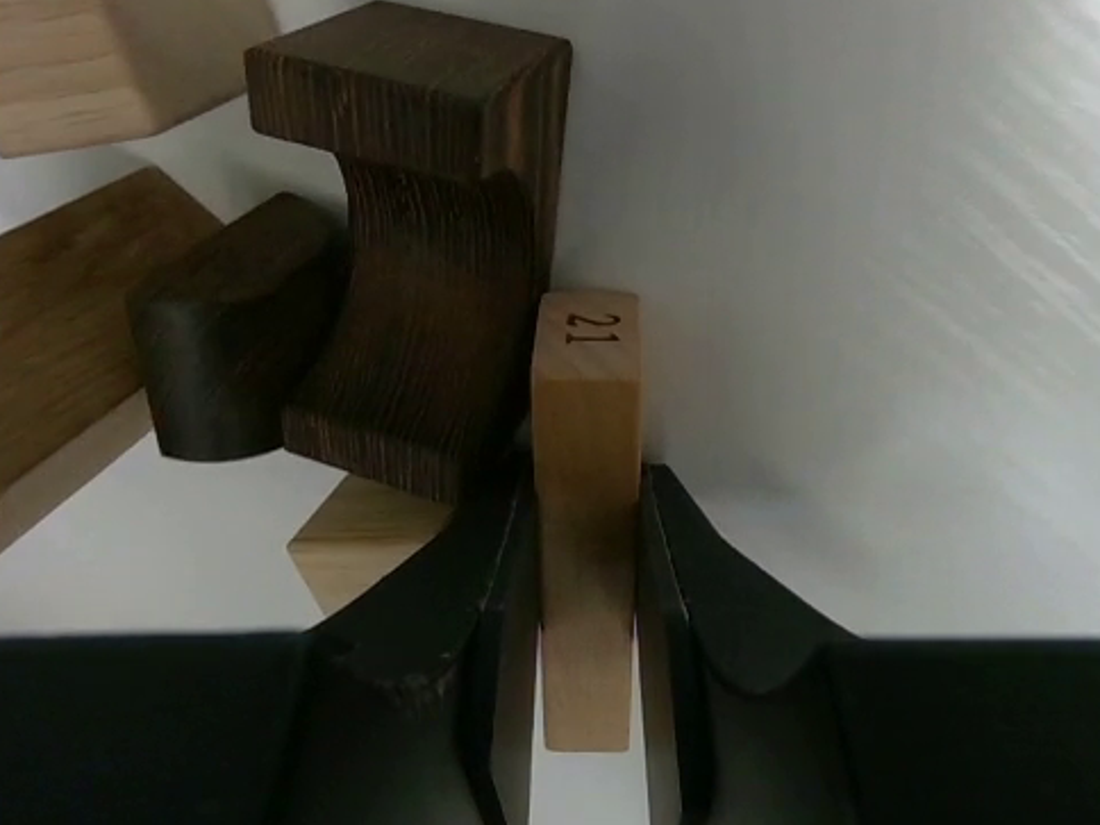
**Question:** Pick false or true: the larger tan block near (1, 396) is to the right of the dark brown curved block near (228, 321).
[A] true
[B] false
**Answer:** [B]

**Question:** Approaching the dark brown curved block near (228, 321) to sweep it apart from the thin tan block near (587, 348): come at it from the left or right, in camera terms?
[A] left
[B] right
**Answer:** [B]

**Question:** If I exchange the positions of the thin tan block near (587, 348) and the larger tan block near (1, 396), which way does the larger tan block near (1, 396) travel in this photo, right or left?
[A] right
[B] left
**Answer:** [A]

